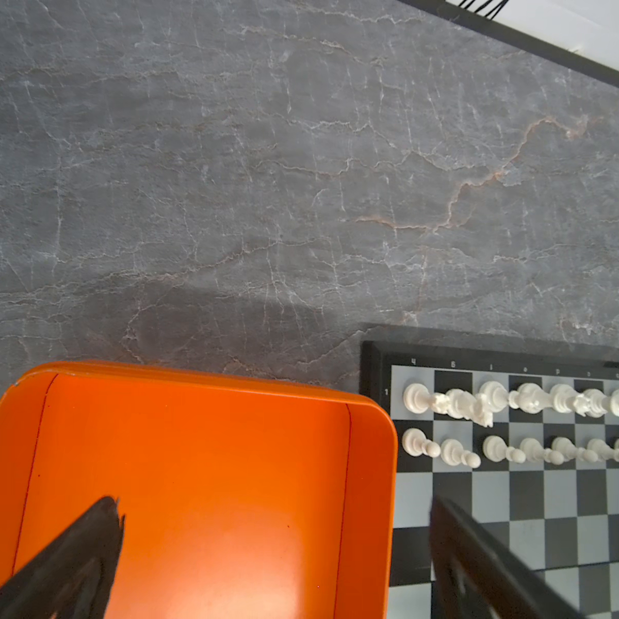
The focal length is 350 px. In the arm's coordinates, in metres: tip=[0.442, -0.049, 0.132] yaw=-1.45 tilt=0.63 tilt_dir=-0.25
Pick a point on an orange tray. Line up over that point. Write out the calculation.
Orange tray: pixel (246, 469)
Spot straight below the gripper: (223, 428)
Gap right in the image ≈ 0.014 m
Gap up in the image ≈ -0.024 m
Image right, in the arm's axes = (cos(yaw), sin(yaw)) = (cos(-1.45), sin(-1.45)) = (0.121, -0.993)
Image up, in the arm's axes = (-sin(yaw), cos(yaw)) = (0.993, 0.121)
Move = gap right × image right + gap up × image up = 0.014 × (0.121, -0.993) + (-0.024) × (0.993, 0.121) = (-0.022, -0.017) m
New position = tip + move = (0.442, -0.049) + (-0.022, -0.017) = (0.420, -0.066) m
Length of the move = √((-0.022)² + (-0.017)²) = 0.028 m
Lined up before moving (within 0.02 m)? 0.028 ≥ 0.02, so no
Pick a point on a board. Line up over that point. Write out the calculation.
Board: pixel (580, 517)
Spot straight below the gripper: (223, 428)
Gap right in the image ≈ 0.263 m
Gap up in the image ≈ -0.072 m
Image right, in the arm's axes = (cos(yaw), sin(yaw)) = (cos(-1.45), sin(-1.45)) = (0.121, -0.993)
Image up, in the arm's axes = (-sin(yaw), cos(yaw)) = (0.993, 0.121)
Move = gap right × image right + gap up × image up = 0.263 × (0.121, -0.993) + (-0.072) × (0.993, 0.121) = (-0.040, -0.270) m
New position = tip + move = (0.442, -0.049) + (-0.040, -0.270) = (0.402, -0.319) m
Length of the move = √((-0.040)² + (-0.270)²) = 0.273 m
Lined up before moving (within 0.02 m)? 0.273 ≥ 0.02, so no
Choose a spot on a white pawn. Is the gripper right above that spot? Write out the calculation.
White pawn: pixel (498, 452)
Spot straight below the gripper: (223, 428)
Gap right in the image ≈ 0.184 m
Gap up in the image ≈ -0.021 m
Image right, in the arm's axes = (cos(yaw), sin(yaw)) = (cos(-1.45), sin(-1.45)) = (0.121, -0.993)
Image up, in the arm's axes = (-sin(yaw), cos(yaw)) = (0.993, 0.121)
Move = gap right × image right + gap up × image up = 0.184 × (0.121, -0.993) + (-0.021) × (0.993, 0.121) = (0.001, -0.185) m
New position = tip + move = (0.442, -0.049) + (0.001, -0.185) = (0.443, -0.234) m
Length of the move = √(0.001² + (-0.185)²) = 0.185 m
Lined up (within 0.02 m)? 0.185 ≥ 0.02, so no
